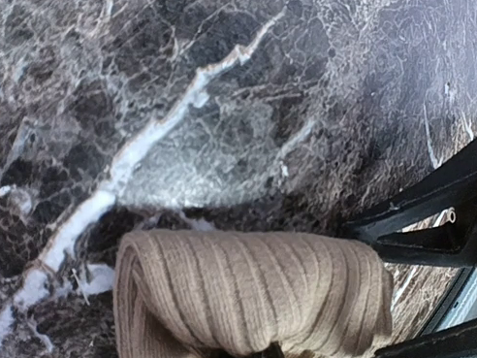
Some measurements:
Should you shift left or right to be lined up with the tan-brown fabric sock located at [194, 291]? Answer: left
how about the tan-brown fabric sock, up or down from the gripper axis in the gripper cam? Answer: up
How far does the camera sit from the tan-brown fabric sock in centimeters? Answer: ~6.8 cm
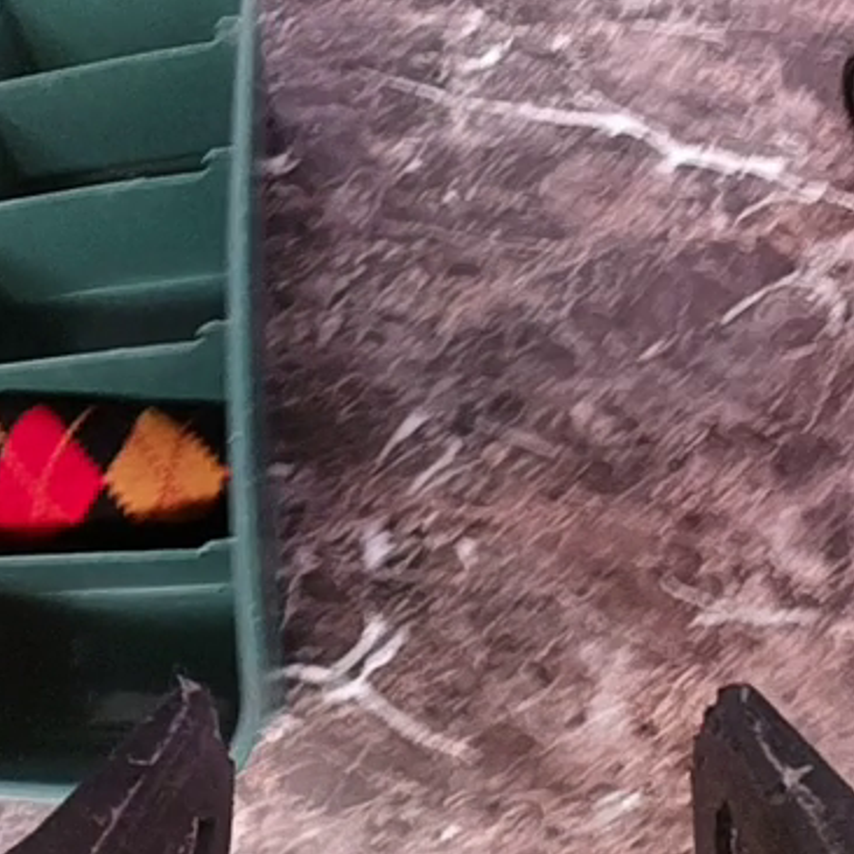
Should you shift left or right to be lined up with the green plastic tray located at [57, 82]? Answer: left
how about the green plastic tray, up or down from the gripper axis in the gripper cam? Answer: up
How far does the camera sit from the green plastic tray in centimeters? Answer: ~26.1 cm
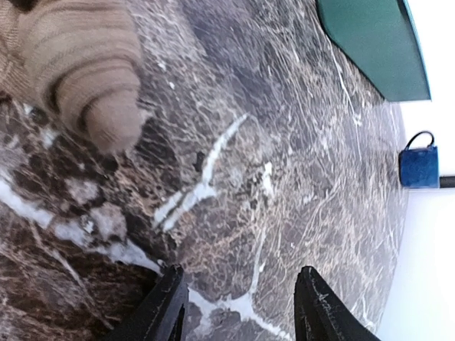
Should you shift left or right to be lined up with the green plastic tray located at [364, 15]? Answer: right
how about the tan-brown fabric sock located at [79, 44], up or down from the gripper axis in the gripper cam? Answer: up
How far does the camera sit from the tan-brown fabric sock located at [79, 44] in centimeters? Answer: ~4.5 cm
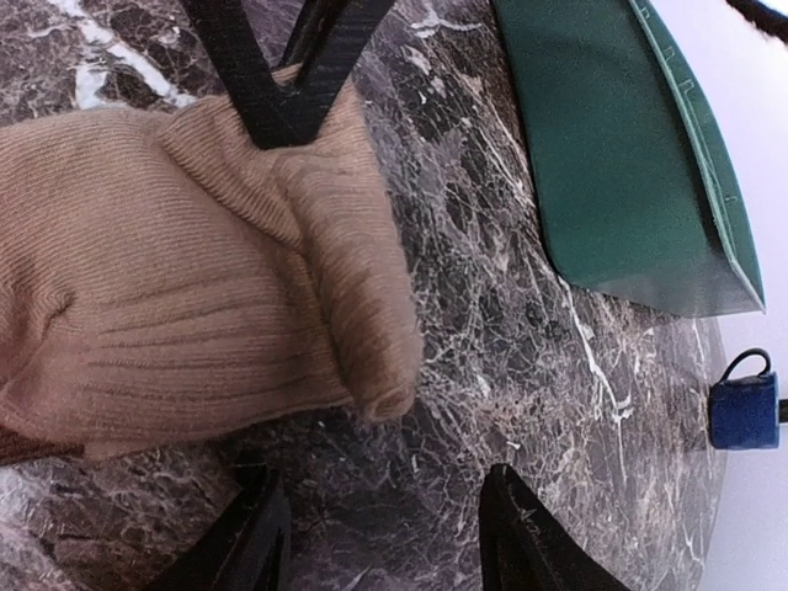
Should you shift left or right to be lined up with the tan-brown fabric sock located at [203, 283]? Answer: left
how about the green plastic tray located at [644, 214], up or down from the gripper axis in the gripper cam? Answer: up
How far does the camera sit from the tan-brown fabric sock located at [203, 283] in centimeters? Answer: ~8.4 cm
